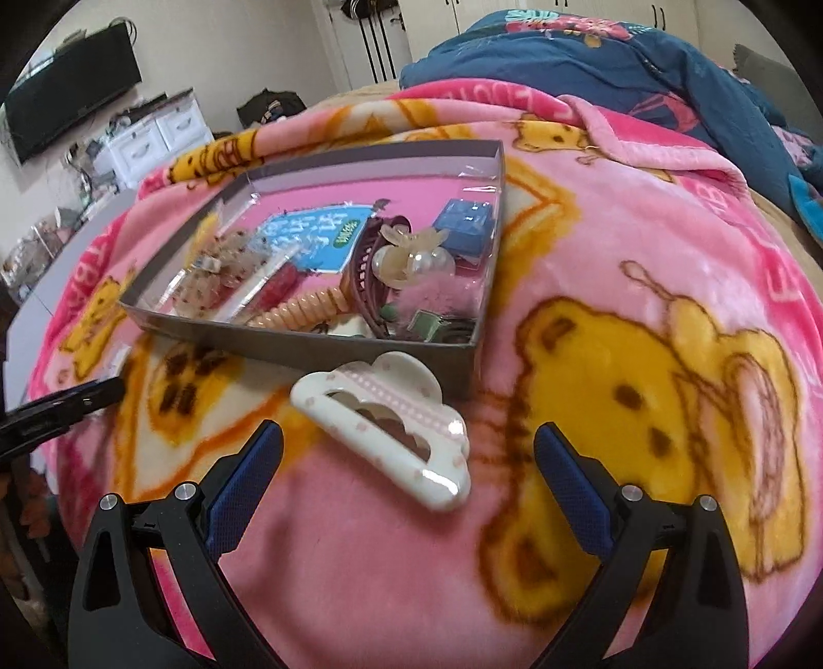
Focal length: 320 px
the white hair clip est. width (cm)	4
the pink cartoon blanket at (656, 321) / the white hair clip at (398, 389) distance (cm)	14
